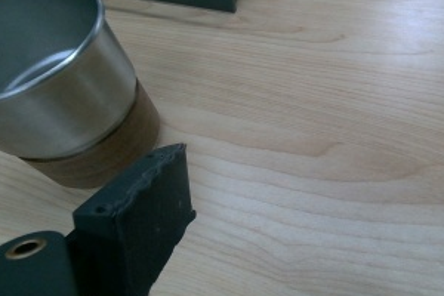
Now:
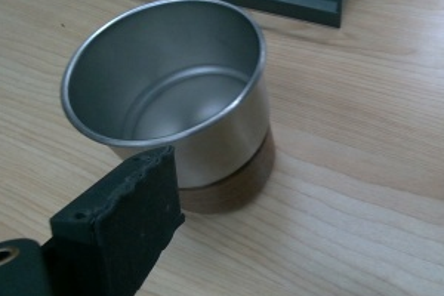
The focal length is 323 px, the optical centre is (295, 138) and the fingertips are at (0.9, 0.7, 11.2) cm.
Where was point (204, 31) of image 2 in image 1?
[66, 12]
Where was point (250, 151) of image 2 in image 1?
[112, 116]
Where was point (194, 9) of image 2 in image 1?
out of view
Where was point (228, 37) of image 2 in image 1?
[88, 15]
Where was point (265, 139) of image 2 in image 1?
[135, 106]
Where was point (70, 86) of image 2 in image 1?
out of view
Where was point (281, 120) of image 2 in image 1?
[172, 99]
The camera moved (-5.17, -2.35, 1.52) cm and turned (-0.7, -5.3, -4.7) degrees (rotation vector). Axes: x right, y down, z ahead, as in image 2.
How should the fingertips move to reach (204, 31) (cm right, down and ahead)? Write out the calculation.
Match in image 1: (66, 12)
Lens distortion: small
With the camera's turn undone = (66, 12) rotated by (0.7, 5.3, 4.7) degrees = (118, -2)
Shift in x = 118 - 204 = -86 px
Pixels from centre = 118 - 295 = -177 px
Depth = (focal length * move right - pixels from centre * move ahead) / shift = (323 * (-5.17) - (-177) * 1.52) / (-86) = (-1669.91 - (-269.04)) / (-86) = -1400.87 / (-86) = 16.3 cm
Right of the camera = (x - centre x) * depth / focal length = (204 - 295) * 16.3 / 323 = -4.6 cm
Down from the camera = (y - centre y) * depth / focal length = (31 - 138) * 16.3 / 323 = -5.4 cm
Offset = (right, down, depth) - fingertips = (-4.6, -5.4, 16.3) - (0.9, 0.7, 11.2) = (-5.5, -6.1, 5.1) cm
Is that point where the fingertips would close? no
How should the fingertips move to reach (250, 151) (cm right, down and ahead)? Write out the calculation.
Match in image 1: (112, 116)
Lens distortion: small
With the camera's turn undone = (112, 116) rotated by (0.7, 5.3, 4.7) degrees = (152, 100)
Shift in x = 152 - 250 = -98 px
Pixels from centre = 152 - 295 = -143 px
Depth = (focal length * move right - pixels from centre * move ahead) / shift = (323 * (-5.17) - (-143) * 1.52) / (-98) = (-1669.91 - (-217.36)) / (-98) = -1452.55 / (-98) = 14.8 cm
Right of the camera = (x - centre x) * depth / focal length = (250 - 295) * 14.8 / 323 = -2.1 cm
Down from the camera = (y - centre y) * depth / focal length = (151 - 138) * 14.8 / 323 = 0.6 cm
Offset = (right, down, depth) - fingertips = (-2.1, 0.6, 14.8) - (0.9, 0.7, 11.2) = (-3.0, -0.1, 3.6) cm
Is that point where the fingertips would close? no
